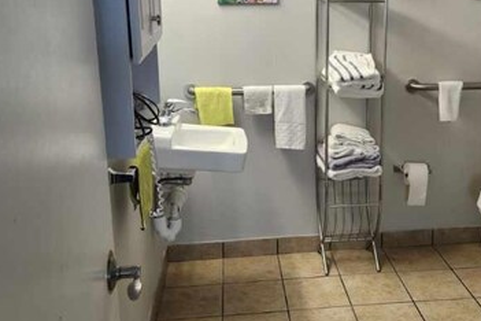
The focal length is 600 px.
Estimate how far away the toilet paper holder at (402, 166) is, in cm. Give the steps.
Edge pixels: (392, 168), (431, 168)
Physical size ≈ 21.3 cm
Apparent size = 431 - 392 = 39 px
Distance = focal length · physical size / apparent size = 600 · 21.3 / 39 = 327.7 cm
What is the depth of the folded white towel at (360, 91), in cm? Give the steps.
Edge pixels: (331, 90), (383, 92)
Physical size ≈ 24.6 cm
Apparent size = √((383 - 331)² + (92 - 90)²) = 52 px
Distance = focal length · physical size / apparent size = 600 · 24.6 / 52 = 283.8 cm
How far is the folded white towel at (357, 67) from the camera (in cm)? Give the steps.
Edge pixels: (328, 70), (380, 72)
Physical size ≈ 24.7 cm
Apparent size = √((380 - 328)² + (72 - 70)²) = 52 px
Distance = focal length · physical size / apparent size = 600 · 24.7 / 52 = 285.0 cm
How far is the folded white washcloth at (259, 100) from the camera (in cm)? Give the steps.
Edge pixels: (243, 100), (272, 100)
Physical size ≈ 14.5 cm
Apparent size = 272 - 243 = 29 px
Distance = focal length · physical size / apparent size = 600 · 14.5 / 29 = 300.0 cm
